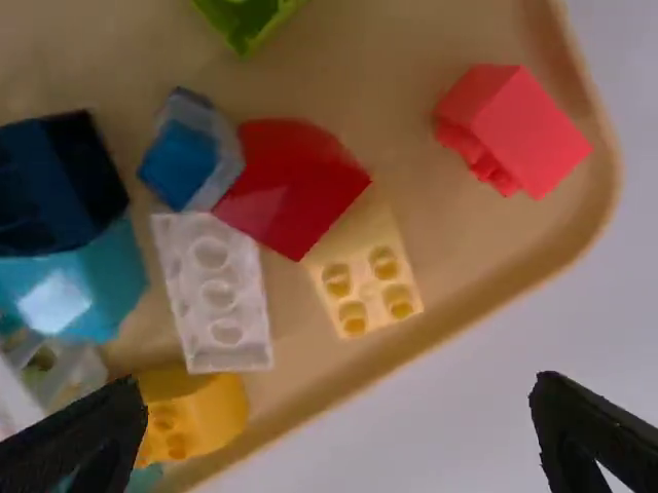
Question: Which side of the gripper, from the camera's view, would an incorrect description put the white block near column 213, row 298 on, right or left?
Answer: Right.

Question: If the arm on the image's left takes whichever of the two is further left, which does it take, the pale yellow block near column 364, row 282 or the bright red block near column 523, row 127?
Answer: The pale yellow block.

Question: With a horizontal ruler's zero at the left edge of the photo, which has the smaller reading, the deeper yellow block near column 207, row 412 or the pale yellow block near column 364, row 282?
Answer: The deeper yellow block.

Question: Say someone nudges the white block near column 213, row 298 straight toward the middle of the picture. Would it slide left or right?
Answer: Right.

Question: A gripper starting at the camera moves straight at a fixed speed. Which of the deeper yellow block near column 207, row 412 or the dark red block near column 293, row 190 takes less time to reach?
Answer: The dark red block.

Question: At a constant speed, which of the dark red block near column 293, row 190 or the deeper yellow block near column 207, row 412 would the camera reach later if heading straight for it?
Answer: The deeper yellow block.

